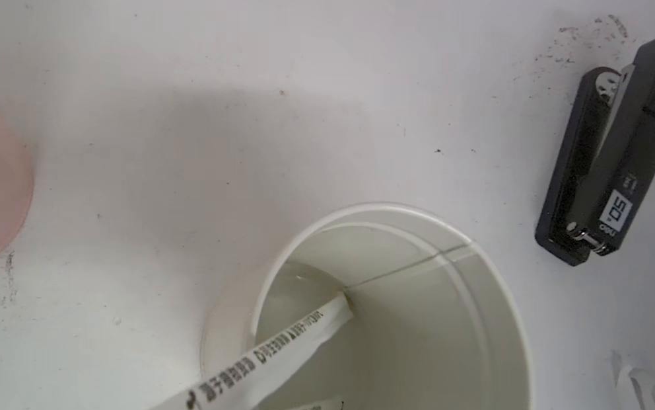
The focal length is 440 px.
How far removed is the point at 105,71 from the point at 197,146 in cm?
7.1

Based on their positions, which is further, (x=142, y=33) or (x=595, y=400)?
(x=595, y=400)

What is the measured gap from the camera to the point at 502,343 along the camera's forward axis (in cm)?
16.8

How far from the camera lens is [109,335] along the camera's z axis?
20.9 cm

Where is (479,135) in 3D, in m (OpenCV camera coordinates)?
(0.097, -0.044, 0.339)

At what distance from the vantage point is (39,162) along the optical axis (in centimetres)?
21.8

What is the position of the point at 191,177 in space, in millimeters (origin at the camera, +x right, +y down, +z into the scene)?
(-80, -15, 250)

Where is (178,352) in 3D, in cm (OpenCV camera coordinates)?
(-7.8, 7.3, 22.1)

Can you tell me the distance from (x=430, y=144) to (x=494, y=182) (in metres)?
0.05

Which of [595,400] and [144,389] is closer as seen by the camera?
[144,389]

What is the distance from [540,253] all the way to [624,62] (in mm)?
181

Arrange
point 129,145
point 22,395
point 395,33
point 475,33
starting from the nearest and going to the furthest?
point 22,395, point 129,145, point 395,33, point 475,33

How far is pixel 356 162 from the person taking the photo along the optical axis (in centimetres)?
29.6

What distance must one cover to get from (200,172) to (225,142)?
0.96 inches

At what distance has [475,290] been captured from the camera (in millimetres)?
174

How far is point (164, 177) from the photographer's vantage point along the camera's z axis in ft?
0.80

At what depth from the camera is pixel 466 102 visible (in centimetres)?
34.3

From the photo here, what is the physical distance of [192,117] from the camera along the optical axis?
261 mm

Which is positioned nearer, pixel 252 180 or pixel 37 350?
pixel 37 350

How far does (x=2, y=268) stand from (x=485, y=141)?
12.27 inches

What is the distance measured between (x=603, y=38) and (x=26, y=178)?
0.43 metres

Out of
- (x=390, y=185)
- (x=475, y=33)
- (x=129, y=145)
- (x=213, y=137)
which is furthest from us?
(x=475, y=33)

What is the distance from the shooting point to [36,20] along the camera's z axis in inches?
9.39
